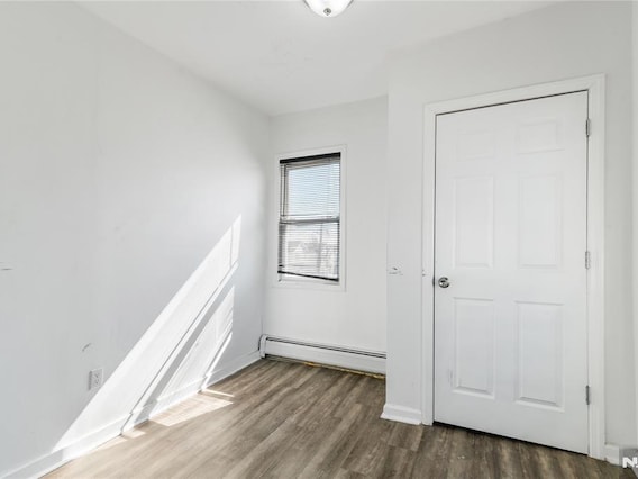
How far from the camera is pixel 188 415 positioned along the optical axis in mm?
2328

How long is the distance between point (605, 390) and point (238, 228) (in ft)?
9.95

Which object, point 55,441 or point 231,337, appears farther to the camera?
point 231,337

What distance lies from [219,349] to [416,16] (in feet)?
10.1

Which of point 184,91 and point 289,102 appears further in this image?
point 289,102

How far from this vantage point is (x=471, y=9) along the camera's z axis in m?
1.86

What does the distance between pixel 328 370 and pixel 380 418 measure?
3.15ft

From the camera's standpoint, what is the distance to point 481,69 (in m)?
2.02

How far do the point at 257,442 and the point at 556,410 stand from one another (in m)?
1.86

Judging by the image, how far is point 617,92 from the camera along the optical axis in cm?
169

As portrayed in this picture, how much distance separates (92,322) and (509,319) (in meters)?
2.65

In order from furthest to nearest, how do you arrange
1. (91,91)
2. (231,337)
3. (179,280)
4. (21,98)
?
(231,337)
(179,280)
(91,91)
(21,98)

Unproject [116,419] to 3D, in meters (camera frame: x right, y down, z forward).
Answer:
(-1.35, 1.21, 2.10)

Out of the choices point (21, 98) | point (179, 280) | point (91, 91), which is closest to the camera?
point (21, 98)

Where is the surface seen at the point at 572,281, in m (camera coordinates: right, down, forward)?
(1.53, 0.25, 1.78)

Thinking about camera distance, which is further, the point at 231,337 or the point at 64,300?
the point at 231,337

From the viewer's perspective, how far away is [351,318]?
310cm

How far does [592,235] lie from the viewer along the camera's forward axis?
173 centimetres

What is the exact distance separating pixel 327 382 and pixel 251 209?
190 centimetres

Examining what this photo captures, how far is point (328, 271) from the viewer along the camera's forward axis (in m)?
3.25

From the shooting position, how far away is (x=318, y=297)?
326 centimetres

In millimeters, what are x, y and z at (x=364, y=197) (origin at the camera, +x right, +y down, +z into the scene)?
(466, -425, 3069)

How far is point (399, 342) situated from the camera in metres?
2.23
